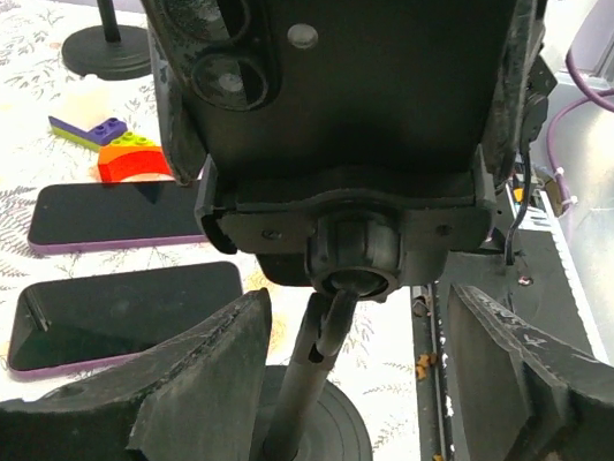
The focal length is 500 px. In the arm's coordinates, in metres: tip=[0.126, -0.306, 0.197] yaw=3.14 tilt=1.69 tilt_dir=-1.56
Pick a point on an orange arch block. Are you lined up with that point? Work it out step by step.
Orange arch block: pixel (123, 163)
Going straight down, the gripper lands at: (358, 296)
Error right in the picture ~ -0.191 m
Error up in the picture ~ 0.260 m
Picture right, in the arm's axes = (cos(yaw), sin(yaw)) = (cos(3.14), sin(3.14)) = (-1.000, 0.002)
Picture up, in the arm's axes = (-sin(yaw), cos(yaw)) = (-0.002, -1.000)
Move = error right * picture right + error up * picture up = -0.191 * (-1.000, 0.002) + 0.260 * (-0.002, -1.000) = (0.190, -0.260) m
New position = tip + move = (0.126, -0.306) + (0.190, -0.260) = (0.316, -0.566) m
Distance to move = sqrt(0.190**2 + (-0.260)**2) = 0.322 m
Lined up (within 0.02 m)? 0.322 >= 0.02, so no
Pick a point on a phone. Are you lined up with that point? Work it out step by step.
Phone: pixel (92, 217)
Going straight down, the gripper lands at: (358, 296)
Error right in the picture ~ -0.195 m
Error up in the picture ~ 0.198 m
Picture right, in the arm's axes = (cos(yaw), sin(yaw)) = (cos(3.14), sin(3.14)) = (-1.000, 0.002)
Picture up, in the arm's axes = (-sin(yaw), cos(yaw)) = (-0.002, -1.000)
Move = error right * picture right + error up * picture up = -0.195 * (-1.000, 0.002) + 0.198 * (-0.002, -1.000) = (0.195, -0.198) m
New position = tip + move = (0.126, -0.306) + (0.195, -0.198) = (0.321, -0.504) m
Distance to move = sqrt(0.195**2 + (-0.198)**2) = 0.278 m
Lined up (within 0.02 m)? 0.278 >= 0.02, so no
